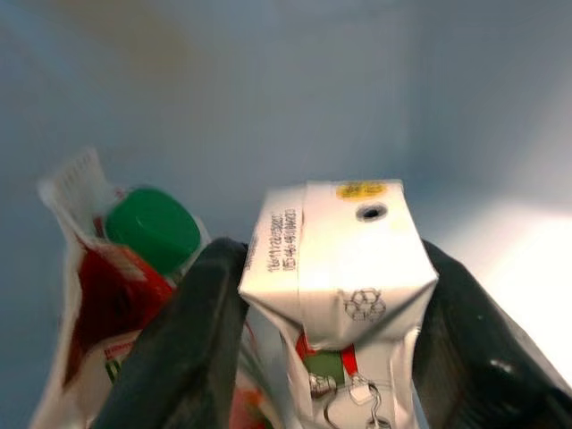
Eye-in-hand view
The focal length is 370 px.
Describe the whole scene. A dark gripper holds a white carton with printed text on its top, a small round hole and a yellow mark. To the left is a red and white package with a round green cap beside it. The background is blurry and blue-grey, with a bright area at the right.
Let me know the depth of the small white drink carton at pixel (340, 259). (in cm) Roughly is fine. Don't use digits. Seven centimetres.
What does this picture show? It shows a white carton between the dark fingers of a gripper, with a red and white package and a green cap to the left.
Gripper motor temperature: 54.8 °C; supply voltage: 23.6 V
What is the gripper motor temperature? 54.8 °C
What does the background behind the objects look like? A plain, blurry blue-grey surface
